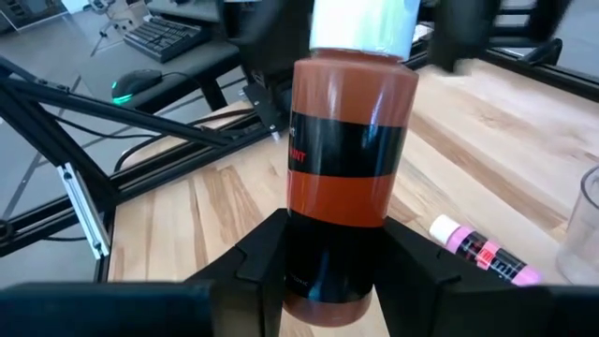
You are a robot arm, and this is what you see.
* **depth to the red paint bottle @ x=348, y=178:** 7.9 centimeters
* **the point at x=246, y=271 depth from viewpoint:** 6.3 centimeters
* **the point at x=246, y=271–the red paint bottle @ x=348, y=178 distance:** 3.4 centimeters
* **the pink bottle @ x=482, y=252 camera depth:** 28.5 centimeters
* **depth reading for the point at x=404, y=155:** 44.6 centimeters
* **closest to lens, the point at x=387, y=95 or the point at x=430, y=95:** the point at x=387, y=95
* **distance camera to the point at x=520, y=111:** 45.2 centimeters
